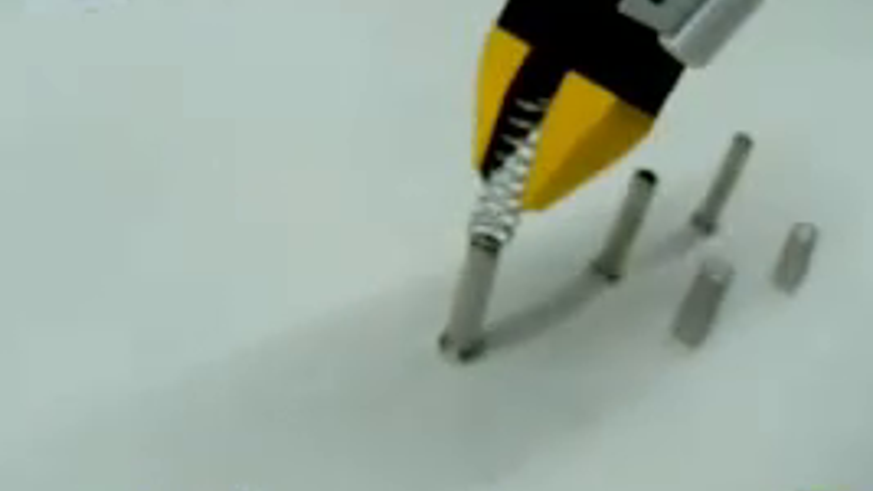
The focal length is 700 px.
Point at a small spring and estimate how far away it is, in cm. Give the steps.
Location: (501, 204)
Edges: (489, 244), (525, 101)
Span in pixels = sqrt((525 - 489)**2 + (244 - 101)**2) = 147 px
Physical span ~ 4.9 cm
Distance from the camera = focal length * physical span / span in pixels = 700 * 4.9 / 147 = 23.3 cm
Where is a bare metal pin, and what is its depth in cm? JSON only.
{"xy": [740, 145], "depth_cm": 33.7}
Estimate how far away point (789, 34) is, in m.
0.682
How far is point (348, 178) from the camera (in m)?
0.336
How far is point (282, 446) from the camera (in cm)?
21.5
